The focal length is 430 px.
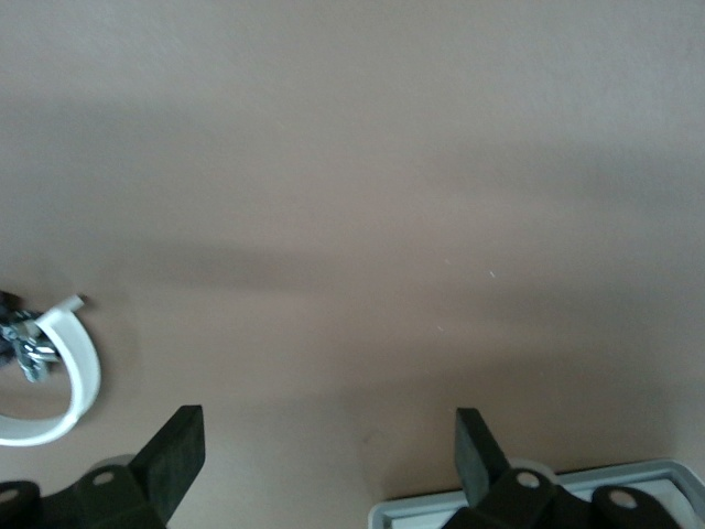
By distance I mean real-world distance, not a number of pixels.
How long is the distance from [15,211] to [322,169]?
0.233 m

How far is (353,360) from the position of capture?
35.4cm

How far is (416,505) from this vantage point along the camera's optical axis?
400 mm

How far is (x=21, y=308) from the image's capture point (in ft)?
1.138

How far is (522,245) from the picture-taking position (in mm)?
311

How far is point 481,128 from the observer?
0.924 feet

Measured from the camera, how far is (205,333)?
349 mm

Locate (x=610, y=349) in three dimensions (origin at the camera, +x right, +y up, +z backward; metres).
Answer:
(0.205, -0.065, -0.340)

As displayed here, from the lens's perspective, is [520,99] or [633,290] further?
[633,290]

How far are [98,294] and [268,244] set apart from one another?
14.8 cm

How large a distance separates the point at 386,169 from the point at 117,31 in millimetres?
192

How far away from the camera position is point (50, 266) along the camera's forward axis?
33.2 centimetres

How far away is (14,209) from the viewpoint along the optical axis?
1.037 ft

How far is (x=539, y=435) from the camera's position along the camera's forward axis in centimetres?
37.6

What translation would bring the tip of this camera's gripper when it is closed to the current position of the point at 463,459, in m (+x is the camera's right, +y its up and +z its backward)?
(0.046, 0.000, 0.024)

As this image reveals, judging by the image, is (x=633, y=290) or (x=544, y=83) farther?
(x=633, y=290)

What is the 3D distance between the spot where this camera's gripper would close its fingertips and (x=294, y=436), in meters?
0.245

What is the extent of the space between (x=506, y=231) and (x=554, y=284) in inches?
2.31

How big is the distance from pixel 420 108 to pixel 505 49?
6.2 cm

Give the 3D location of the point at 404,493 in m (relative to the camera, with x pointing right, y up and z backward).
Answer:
(0.047, -0.216, -0.409)

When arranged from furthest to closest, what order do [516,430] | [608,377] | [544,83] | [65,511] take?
[516,430], [608,377], [544,83], [65,511]

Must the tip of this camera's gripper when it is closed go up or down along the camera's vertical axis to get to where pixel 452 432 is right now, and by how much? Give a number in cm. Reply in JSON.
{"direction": "down", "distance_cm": 8.3}

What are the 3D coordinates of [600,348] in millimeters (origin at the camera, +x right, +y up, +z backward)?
(197, -64, -340)

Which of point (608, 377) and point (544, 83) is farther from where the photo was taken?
point (608, 377)

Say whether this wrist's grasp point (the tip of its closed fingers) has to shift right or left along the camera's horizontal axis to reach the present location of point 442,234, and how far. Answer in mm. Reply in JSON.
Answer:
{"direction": "right", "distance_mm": 73}

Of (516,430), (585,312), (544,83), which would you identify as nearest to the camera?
(544,83)

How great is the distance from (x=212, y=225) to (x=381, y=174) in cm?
12.9
